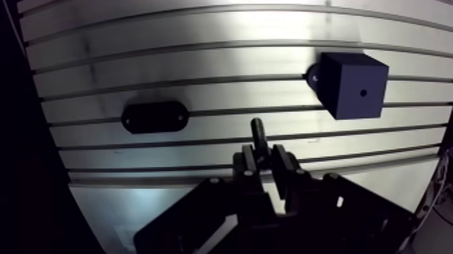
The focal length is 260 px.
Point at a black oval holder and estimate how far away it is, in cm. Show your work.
Pixel: (154, 117)
Edges: (154, 102), (156, 132)
Span in the image = √((156 − 154)² + (132 − 102)²) = 30 px
True span ≈ 4.5 cm
Distance = focal length × true span / span in the image = 260 × 4.5 / 30 = 39.0 cm
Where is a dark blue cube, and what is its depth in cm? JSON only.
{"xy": [354, 84], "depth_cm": 28.6}
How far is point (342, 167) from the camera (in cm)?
43.6
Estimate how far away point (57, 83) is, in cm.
35.6
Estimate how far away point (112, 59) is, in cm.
34.3
